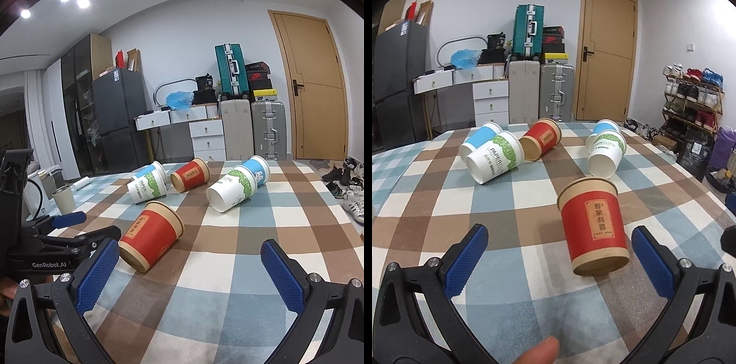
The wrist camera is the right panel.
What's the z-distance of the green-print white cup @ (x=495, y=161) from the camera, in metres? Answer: 0.260
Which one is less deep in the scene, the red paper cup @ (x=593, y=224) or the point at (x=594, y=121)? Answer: red paper cup @ (x=593, y=224)
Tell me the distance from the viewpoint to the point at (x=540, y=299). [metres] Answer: 0.135
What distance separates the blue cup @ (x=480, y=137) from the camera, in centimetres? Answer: 30.0
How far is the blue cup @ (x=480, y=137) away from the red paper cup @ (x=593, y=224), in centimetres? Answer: 26.4
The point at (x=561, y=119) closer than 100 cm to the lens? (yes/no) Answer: No.
